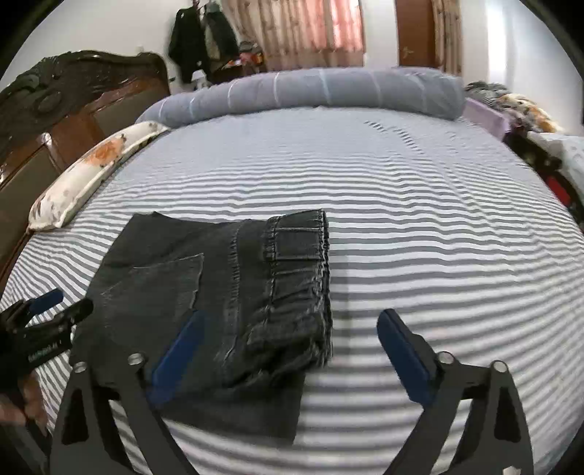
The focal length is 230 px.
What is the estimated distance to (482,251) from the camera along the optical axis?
217mm

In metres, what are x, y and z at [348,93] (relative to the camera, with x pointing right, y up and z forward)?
(0.220, 0.582, 0.691)

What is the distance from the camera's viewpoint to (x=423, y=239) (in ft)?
0.795

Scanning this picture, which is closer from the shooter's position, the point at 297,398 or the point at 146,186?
the point at 297,398

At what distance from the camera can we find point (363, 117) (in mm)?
610

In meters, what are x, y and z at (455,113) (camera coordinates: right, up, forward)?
(0.711, 0.574, 0.640)

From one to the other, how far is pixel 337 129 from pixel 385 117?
0.808ft

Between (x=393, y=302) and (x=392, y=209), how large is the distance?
14.3 centimetres

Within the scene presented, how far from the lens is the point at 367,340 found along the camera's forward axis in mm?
178

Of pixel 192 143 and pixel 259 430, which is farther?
pixel 192 143

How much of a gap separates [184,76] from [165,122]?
4.283ft

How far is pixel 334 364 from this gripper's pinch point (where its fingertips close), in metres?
0.081

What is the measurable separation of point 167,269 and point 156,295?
0.035 meters

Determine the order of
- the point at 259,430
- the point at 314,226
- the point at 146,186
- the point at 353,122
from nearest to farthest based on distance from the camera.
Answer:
the point at 259,430 < the point at 314,226 < the point at 146,186 < the point at 353,122

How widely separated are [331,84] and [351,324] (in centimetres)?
85.8

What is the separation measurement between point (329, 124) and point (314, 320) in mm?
579

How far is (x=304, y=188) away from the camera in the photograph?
1.110ft

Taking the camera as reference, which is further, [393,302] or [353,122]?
[353,122]

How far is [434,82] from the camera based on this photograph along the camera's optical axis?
584 mm

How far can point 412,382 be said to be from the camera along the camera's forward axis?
0.209 ft

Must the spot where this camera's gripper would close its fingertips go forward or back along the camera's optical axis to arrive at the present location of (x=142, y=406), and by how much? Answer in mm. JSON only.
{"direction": "back", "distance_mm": 90}

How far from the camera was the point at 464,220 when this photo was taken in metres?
0.258

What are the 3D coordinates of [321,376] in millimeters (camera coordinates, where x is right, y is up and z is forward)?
(25, -106, 161)

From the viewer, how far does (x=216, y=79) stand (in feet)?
5.965

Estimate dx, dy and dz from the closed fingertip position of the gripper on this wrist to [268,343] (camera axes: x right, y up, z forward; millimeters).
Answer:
(-17, -33, 22)

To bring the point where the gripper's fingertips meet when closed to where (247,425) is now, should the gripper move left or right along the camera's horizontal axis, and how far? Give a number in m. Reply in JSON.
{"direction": "left", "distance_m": 0.035}

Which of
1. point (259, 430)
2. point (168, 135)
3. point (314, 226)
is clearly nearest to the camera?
point (259, 430)
